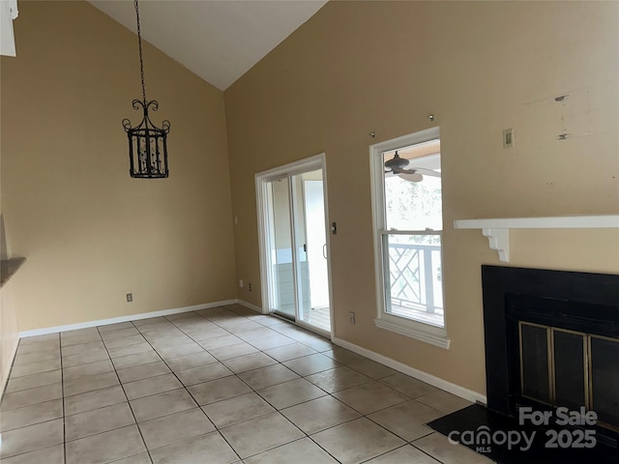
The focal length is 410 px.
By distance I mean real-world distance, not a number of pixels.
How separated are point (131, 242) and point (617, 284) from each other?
5.34 metres

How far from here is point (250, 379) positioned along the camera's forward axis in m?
3.38

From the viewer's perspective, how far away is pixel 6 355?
3725 mm

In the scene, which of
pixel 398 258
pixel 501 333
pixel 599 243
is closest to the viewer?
pixel 599 243

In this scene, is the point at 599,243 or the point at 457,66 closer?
the point at 599,243

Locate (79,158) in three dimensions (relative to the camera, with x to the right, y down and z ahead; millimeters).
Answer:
(-2947, -949, 5273)

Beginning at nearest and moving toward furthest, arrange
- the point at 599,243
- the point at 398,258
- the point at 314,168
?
the point at 599,243, the point at 398,258, the point at 314,168

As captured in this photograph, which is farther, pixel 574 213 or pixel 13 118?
pixel 13 118

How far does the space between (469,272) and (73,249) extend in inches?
189

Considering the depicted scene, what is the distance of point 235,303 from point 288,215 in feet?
6.37

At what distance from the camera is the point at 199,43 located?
5.12m

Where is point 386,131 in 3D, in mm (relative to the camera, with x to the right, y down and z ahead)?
(615, -801, 3289)

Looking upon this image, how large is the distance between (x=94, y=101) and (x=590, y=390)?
5903mm

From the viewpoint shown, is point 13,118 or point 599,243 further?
point 13,118

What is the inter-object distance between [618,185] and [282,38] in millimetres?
3656

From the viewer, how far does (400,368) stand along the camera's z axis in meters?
3.35

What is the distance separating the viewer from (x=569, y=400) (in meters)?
2.31

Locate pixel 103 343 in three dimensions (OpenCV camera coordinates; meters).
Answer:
(-2.32, 1.25, 4.62)

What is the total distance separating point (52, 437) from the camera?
2.61 meters

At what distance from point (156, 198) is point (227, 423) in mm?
3875

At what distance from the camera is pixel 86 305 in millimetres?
5355

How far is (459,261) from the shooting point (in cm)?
280

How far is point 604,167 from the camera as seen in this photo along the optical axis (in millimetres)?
2008
